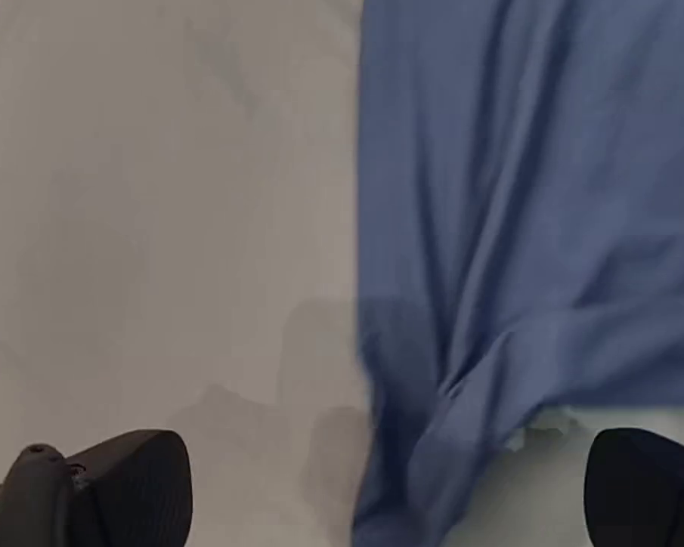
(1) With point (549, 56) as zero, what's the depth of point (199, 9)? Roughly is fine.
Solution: The gap is 7 cm.
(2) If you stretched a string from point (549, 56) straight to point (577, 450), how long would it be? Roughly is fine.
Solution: I'd say 19 cm.
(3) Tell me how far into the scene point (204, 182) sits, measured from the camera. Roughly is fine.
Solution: It's 20 cm away.
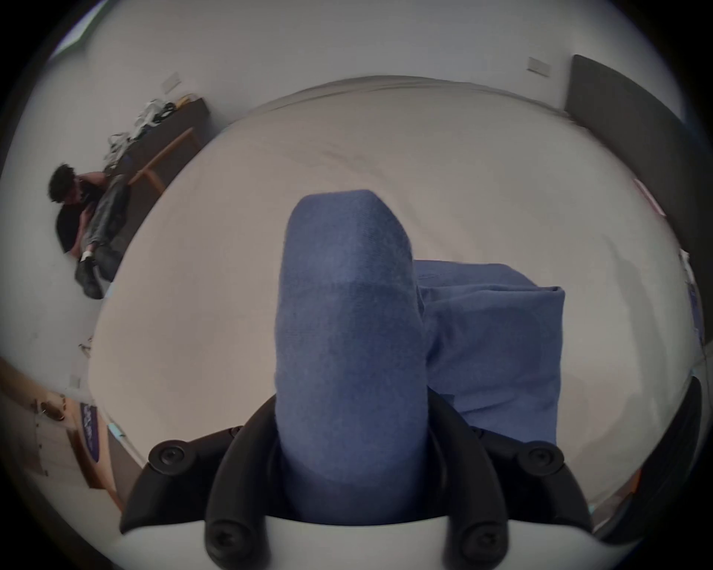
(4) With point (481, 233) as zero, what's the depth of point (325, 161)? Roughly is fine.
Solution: The gap is 11 cm.
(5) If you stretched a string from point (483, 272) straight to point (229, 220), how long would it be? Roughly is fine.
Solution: I'd say 34 cm.
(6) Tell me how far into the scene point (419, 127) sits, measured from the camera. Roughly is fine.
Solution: It's 34 cm away.
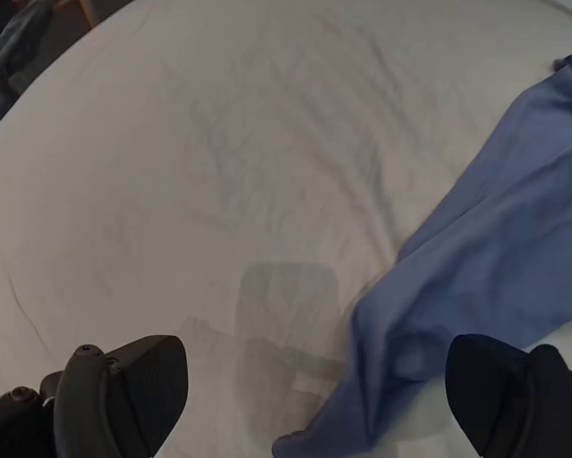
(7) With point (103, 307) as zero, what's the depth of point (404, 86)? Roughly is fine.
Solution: The gap is 6 cm.
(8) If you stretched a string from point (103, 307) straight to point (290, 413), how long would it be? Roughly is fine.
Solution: I'd say 13 cm.
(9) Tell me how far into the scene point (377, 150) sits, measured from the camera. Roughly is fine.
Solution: It's 18 cm away.
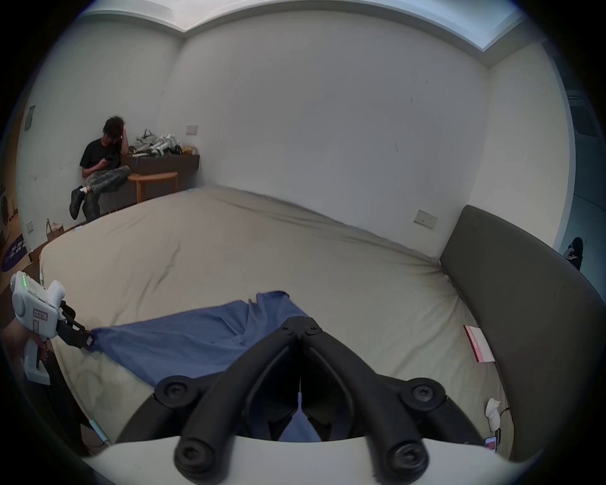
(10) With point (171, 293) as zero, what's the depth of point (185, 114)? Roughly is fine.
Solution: The gap is 88 cm.
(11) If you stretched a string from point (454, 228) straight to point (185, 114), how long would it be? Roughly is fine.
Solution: I'd say 268 cm.
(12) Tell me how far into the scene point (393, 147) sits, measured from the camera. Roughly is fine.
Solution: It's 100 cm away.
